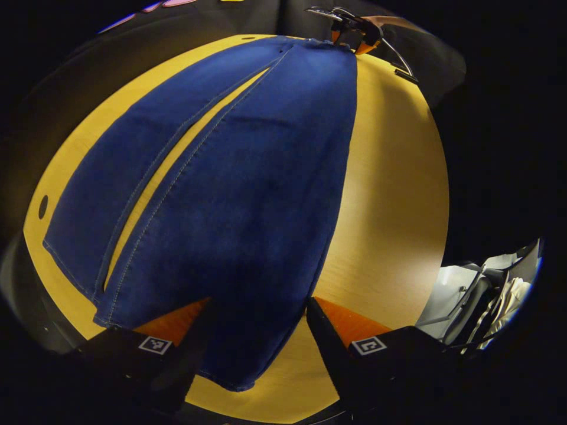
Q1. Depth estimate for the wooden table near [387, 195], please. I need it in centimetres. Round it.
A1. Estimated at 20 centimetres.

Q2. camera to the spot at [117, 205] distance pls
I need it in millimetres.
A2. That's 153 millimetres.

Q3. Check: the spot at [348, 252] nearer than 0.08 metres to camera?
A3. No.

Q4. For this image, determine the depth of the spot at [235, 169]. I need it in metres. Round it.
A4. I'd say 0.18 metres.

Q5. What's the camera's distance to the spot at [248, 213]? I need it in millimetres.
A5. Looks like 169 millimetres.

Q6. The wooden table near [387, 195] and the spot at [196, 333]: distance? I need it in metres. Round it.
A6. roughly 0.23 metres

